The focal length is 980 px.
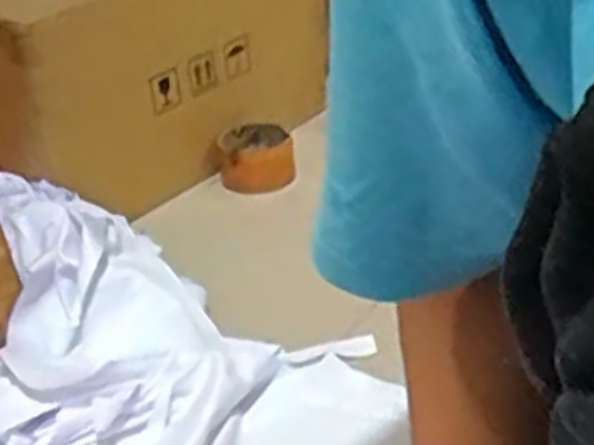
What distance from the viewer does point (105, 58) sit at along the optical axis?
894mm

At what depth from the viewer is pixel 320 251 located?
0.41m

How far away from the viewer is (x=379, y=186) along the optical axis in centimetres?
35.4

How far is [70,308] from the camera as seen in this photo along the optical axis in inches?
29.69

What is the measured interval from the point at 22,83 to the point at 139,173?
18.5cm

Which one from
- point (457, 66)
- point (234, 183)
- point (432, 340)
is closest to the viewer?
point (457, 66)

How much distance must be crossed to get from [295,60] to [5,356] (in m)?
0.54

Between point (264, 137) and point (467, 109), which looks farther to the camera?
point (264, 137)

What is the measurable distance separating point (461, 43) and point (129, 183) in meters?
0.77

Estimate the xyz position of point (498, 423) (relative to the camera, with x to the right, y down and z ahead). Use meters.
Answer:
(0.091, 0.091, 0.456)

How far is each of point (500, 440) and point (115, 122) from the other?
1.978ft

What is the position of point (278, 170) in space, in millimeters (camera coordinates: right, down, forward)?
(-19, -54, 1010)

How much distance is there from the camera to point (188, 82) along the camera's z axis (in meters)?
0.99

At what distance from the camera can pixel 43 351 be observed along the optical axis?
2.415 ft

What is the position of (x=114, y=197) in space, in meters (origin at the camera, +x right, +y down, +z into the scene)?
(-0.190, -0.027, 1.014)

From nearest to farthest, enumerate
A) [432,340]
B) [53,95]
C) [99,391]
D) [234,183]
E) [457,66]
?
[457,66]
[432,340]
[99,391]
[53,95]
[234,183]

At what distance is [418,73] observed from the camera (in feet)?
0.99

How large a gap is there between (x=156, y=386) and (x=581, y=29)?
519 millimetres

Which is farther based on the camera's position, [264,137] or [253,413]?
[264,137]

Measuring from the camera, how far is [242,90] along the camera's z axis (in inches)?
41.90

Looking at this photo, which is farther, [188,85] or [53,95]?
[188,85]

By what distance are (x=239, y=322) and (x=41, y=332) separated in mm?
335

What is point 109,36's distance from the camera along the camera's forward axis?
88.1 cm
